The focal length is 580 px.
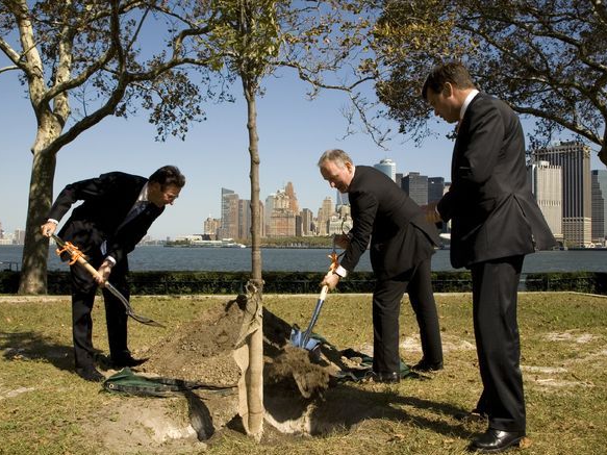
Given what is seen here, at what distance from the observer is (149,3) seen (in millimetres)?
13355

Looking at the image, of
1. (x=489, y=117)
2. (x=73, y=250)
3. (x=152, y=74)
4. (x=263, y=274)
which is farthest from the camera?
(x=263, y=274)

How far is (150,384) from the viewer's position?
485 centimetres

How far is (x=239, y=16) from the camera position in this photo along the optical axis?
16.3 feet

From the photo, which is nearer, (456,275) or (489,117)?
(489,117)

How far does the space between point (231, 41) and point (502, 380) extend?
3392mm

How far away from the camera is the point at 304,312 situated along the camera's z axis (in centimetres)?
1175

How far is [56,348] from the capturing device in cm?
737

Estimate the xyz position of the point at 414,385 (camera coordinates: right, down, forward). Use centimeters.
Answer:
(100, 142, 517)

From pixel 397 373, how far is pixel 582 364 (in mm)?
2494

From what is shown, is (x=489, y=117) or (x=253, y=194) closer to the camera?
(x=489, y=117)

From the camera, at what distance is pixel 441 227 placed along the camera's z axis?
5125 millimetres

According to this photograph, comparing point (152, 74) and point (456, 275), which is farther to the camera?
point (456, 275)

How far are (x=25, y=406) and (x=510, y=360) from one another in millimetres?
3696

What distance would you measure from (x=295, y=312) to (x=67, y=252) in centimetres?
678

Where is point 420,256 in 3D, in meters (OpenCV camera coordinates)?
(1.06, 0.26, 5.24)

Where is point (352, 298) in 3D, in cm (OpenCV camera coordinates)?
(119, 171, 1404)

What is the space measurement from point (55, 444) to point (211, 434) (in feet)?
3.49

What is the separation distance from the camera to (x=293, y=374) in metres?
4.61

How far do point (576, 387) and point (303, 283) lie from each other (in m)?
11.7

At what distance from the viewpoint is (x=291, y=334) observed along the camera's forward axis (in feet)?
18.4

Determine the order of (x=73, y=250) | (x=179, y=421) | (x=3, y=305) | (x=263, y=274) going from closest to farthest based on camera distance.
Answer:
(x=179, y=421)
(x=73, y=250)
(x=3, y=305)
(x=263, y=274)

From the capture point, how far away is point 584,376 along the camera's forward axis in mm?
5689
